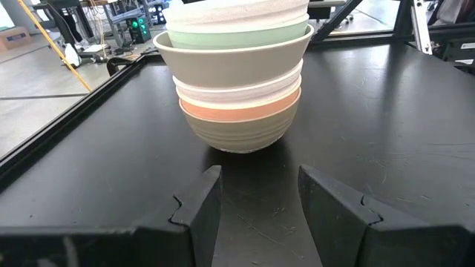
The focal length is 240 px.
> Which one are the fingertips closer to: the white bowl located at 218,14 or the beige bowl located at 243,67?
beige bowl
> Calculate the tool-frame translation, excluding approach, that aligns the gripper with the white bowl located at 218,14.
left 2.8 cm, up 8.2 cm
